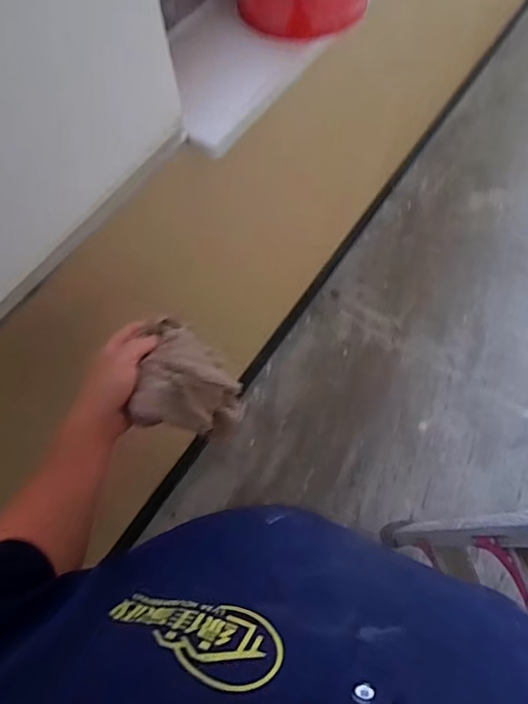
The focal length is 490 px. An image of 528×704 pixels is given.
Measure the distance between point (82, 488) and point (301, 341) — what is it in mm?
1128

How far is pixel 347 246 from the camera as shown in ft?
5.414

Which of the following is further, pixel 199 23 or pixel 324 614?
pixel 199 23

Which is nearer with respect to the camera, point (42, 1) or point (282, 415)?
point (42, 1)

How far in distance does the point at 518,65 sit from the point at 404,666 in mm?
2447

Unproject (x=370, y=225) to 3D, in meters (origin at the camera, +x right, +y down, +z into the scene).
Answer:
(0.372, -0.442, 1.717)

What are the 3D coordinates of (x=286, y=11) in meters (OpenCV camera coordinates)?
(0.032, -0.488, 0.702)

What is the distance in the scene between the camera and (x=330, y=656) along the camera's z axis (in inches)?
9.96

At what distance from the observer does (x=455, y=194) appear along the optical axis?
1752mm

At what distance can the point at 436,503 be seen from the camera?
1303 millimetres

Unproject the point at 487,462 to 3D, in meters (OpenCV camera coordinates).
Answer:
(0.617, 0.304, 1.354)

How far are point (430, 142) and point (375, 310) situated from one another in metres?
0.748

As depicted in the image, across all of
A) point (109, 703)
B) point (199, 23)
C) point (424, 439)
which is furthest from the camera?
point (424, 439)

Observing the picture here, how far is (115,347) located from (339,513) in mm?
1000

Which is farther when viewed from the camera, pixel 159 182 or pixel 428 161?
pixel 428 161

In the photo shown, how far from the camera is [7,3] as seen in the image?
42.6cm

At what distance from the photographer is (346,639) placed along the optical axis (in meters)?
0.269

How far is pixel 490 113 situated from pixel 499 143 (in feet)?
0.534

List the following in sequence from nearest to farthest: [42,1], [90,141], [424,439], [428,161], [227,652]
[227,652] → [42,1] → [90,141] → [424,439] → [428,161]

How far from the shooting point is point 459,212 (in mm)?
1721

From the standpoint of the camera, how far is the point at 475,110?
1.916m

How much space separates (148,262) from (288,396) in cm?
70.0

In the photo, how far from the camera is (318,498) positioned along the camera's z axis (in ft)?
4.367
